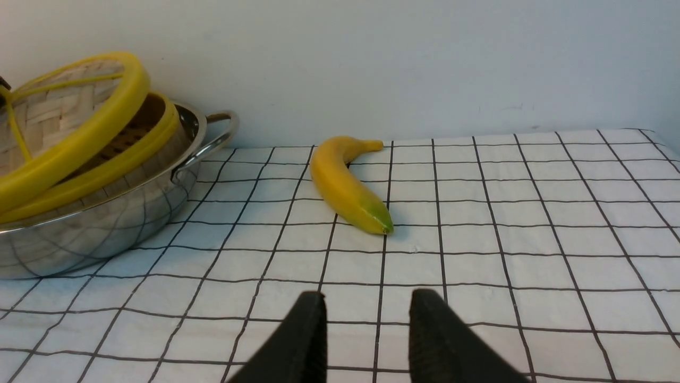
How far is pixel <483, 24> from me, looking through this camera?
Answer: 0.51 m
Calculate the distance from pixel <524, 124> to pixel <479, 245>.
Answer: 0.24 m
What's the difference between how far pixel <482, 46> is and how far pixel <479, 245> is from the camera?
Answer: 0.12 m
If you stretched a string from pixel <210, 177> straight to pixel <528, 189>, how long would it be?
Answer: 0.34 m
Report the depth value at pixel <524, 124>.
Answer: 0.58 m
i need the depth for pixel <210, 177>
Answer: 0.55 m
Pixel <414, 50> — depth?
Answer: 0.53 m
